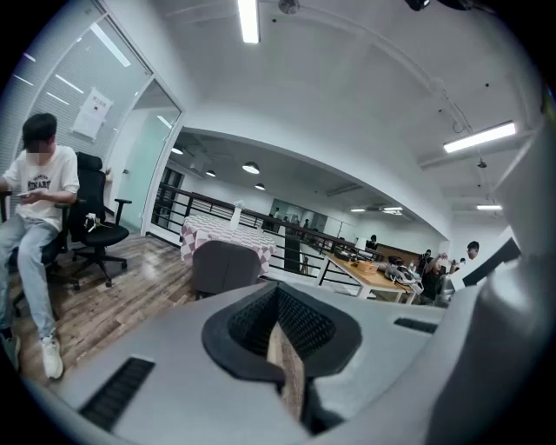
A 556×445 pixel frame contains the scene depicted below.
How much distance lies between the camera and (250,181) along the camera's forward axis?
6.45 metres

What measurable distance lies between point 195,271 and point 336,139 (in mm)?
2760

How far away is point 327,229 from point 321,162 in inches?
216.67

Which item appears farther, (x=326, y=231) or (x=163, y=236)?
(x=326, y=231)

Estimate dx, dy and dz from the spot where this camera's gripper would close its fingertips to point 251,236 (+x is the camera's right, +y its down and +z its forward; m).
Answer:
(-0.274, 0.113, 1.247)

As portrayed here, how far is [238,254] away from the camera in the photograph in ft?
2.32

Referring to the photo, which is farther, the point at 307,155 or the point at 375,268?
the point at 307,155

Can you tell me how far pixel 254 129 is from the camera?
1.97m

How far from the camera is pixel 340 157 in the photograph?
6.864 feet

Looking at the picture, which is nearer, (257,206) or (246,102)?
(246,102)

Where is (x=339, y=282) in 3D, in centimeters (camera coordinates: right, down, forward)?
(125.9, 125.0, 235.3)

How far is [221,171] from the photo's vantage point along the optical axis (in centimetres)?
614.2

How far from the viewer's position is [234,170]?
6.20 m

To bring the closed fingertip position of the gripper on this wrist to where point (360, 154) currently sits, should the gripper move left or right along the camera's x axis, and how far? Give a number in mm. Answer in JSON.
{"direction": "right", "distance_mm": 1609}

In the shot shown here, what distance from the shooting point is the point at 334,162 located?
2094 millimetres

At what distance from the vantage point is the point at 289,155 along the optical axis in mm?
2165

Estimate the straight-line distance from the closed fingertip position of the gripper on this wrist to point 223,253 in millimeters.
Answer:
660

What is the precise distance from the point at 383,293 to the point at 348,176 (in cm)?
318.9

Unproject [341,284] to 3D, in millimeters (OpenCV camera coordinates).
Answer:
(1372, 1344, 2440)

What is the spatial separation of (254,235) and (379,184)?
8.378 ft

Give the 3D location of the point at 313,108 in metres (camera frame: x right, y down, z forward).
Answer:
(0.682, -2.116, 1.958)

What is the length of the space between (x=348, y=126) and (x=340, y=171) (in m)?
0.99

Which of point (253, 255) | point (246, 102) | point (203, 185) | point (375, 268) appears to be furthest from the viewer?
point (203, 185)

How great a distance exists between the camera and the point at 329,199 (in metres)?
6.83

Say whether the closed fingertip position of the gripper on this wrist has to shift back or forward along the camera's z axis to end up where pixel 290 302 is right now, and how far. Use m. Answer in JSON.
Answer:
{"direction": "back", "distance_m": 0.022}

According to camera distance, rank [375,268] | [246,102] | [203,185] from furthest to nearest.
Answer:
1. [203,185]
2. [246,102]
3. [375,268]

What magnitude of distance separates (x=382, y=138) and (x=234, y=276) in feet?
11.74
